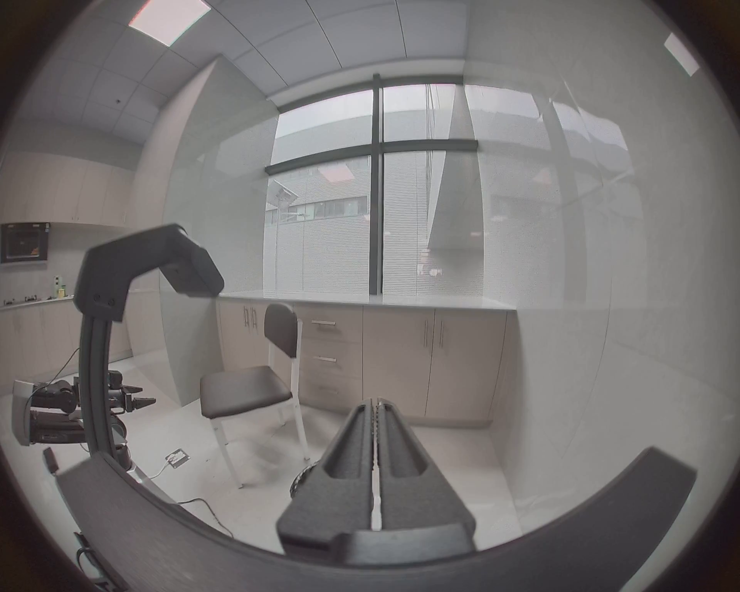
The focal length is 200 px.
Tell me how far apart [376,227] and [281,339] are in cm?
105.9

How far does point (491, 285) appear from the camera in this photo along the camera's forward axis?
1.23m

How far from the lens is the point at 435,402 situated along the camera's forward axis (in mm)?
1027

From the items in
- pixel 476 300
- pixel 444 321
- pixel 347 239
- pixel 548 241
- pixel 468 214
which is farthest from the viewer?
pixel 347 239

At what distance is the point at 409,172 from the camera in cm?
145.2

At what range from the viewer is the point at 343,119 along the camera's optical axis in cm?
152.9

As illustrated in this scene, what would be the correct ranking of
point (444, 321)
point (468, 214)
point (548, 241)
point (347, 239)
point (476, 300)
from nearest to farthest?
point (548, 241)
point (444, 321)
point (476, 300)
point (468, 214)
point (347, 239)

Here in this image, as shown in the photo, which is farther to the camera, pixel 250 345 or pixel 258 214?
pixel 258 214

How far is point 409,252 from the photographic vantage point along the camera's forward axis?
150.2 cm

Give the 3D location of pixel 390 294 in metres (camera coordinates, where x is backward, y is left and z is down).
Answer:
(-1.543, -0.158, -0.016)

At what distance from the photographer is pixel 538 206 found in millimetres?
629

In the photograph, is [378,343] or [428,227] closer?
[378,343]

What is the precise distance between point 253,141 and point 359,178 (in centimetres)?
119.3

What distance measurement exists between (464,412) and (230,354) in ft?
5.69

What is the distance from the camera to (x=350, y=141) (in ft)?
4.99

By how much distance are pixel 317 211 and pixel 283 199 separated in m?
0.44

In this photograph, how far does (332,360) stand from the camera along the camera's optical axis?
115.8 centimetres

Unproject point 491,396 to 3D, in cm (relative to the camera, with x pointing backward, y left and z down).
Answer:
(-93.8, -68.2, 55.6)

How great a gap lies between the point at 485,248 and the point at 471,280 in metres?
0.26

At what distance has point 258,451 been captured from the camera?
0.83 meters

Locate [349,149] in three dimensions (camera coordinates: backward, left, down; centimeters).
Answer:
(-152.1, 18.1, -130.3)

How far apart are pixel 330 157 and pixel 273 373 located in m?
1.79

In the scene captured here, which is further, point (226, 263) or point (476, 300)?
point (226, 263)
